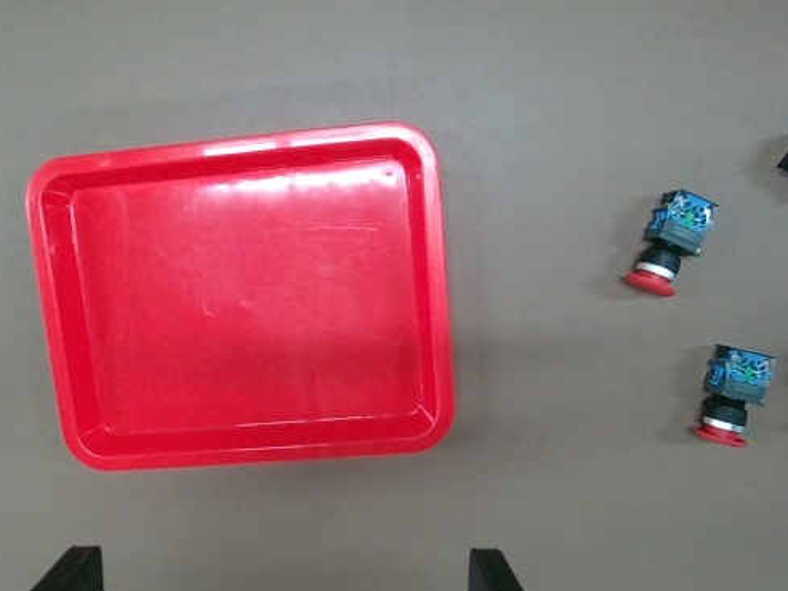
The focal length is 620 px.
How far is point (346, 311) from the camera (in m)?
0.521
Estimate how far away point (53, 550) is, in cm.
57.5
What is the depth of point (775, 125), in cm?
48.1
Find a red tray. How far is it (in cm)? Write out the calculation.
Location: (245, 289)
Opposite edges: (44, 321), (446, 282)
Size in the image = √((446 - 44)² + (321 - 282)²) = 404 px
Real size ≈ 33.0 cm
Distance = focal length × real size / size in the image = 620 × 33.0 / 404 = 50.6 cm
